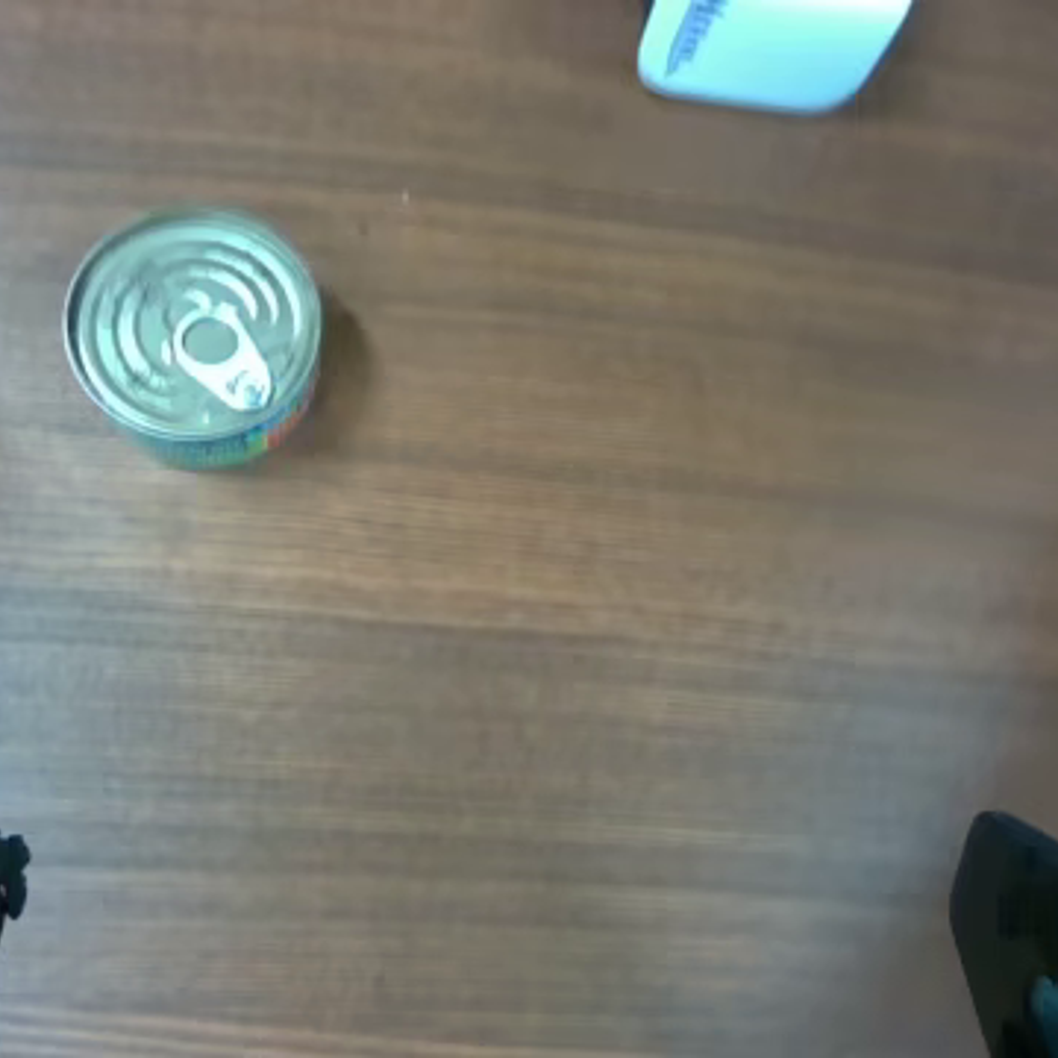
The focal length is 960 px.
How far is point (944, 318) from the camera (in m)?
0.364
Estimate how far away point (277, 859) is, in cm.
28.7
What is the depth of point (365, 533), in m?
0.313
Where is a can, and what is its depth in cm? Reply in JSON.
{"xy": [195, 298], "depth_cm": 28.9}
